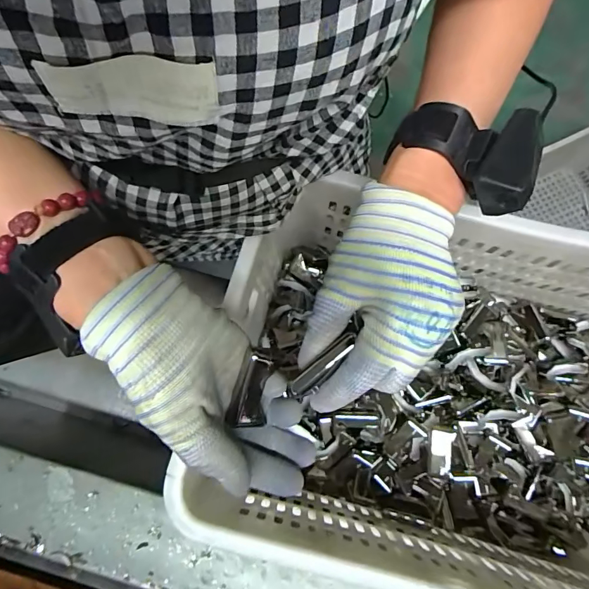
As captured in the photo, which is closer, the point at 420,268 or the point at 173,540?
the point at 420,268

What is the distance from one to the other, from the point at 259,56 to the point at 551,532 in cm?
64.5

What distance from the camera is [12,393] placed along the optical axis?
64.5cm

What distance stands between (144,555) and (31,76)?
454 mm

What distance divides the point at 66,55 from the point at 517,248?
419mm

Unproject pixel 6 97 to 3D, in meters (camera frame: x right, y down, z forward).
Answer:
(-0.117, -0.080, 0.166)

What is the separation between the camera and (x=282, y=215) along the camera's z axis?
0.371m

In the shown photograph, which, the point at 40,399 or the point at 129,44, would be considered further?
the point at 40,399

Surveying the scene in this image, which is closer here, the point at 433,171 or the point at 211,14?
the point at 211,14

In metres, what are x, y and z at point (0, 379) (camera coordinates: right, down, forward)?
(-0.461, 0.133, 0.645)

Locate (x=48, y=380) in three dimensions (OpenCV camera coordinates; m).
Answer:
(-0.387, 0.135, 0.646)

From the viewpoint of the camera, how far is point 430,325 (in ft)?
0.763

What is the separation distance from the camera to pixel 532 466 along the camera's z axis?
510 millimetres

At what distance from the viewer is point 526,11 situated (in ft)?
0.878

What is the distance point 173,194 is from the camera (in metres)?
0.308

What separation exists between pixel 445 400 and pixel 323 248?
0.850 feet

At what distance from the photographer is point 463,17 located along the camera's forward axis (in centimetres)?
26.7

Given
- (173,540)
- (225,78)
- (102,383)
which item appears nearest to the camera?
(225,78)

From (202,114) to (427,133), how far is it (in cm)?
15.5

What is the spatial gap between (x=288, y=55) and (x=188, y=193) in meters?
0.168

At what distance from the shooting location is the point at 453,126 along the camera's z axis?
10.10 inches

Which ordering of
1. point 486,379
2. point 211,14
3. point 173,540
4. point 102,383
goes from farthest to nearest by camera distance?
point 102,383 > point 486,379 > point 173,540 > point 211,14

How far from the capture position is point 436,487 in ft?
1.642
